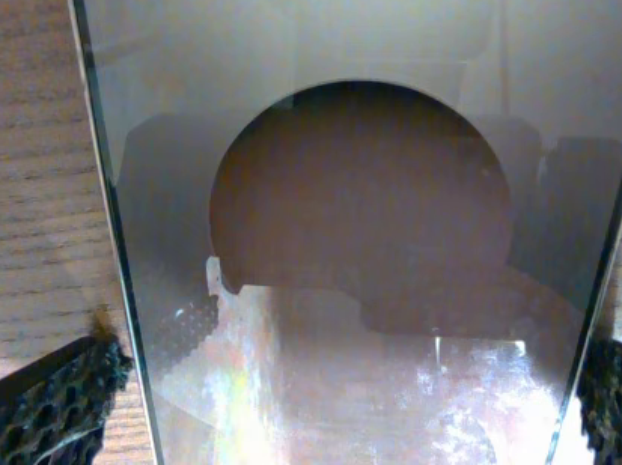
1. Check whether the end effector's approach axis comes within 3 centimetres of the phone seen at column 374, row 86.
No
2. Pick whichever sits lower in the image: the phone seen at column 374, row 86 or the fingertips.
The fingertips
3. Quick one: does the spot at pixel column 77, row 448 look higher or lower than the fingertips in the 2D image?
Lower
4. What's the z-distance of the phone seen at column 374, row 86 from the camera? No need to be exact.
7 centimetres
